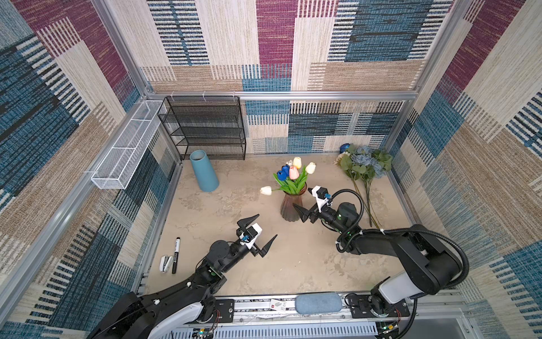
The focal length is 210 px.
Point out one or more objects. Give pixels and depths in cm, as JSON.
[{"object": "white wire mesh basket", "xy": [117, 169], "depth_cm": 71.6}, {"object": "teal ceramic vase", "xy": [208, 180], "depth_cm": 105.0}, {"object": "blue-grey sponge pad", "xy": [309, 302], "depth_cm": 73.5}, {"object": "black wire shelf rack", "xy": [213, 126], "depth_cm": 112.1}]
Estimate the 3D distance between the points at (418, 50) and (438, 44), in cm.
6.4
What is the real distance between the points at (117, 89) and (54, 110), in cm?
27.8
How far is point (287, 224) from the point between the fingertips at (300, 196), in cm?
18.1
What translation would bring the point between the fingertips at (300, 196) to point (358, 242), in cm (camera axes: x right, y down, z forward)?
15.2, 12.4, -18.9
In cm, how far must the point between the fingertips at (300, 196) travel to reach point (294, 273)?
30.2
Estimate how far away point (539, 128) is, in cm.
53.5
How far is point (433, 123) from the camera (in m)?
0.89
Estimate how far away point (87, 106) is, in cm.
66.1
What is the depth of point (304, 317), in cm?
73.7
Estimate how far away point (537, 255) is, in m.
0.55
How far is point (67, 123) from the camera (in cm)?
59.1
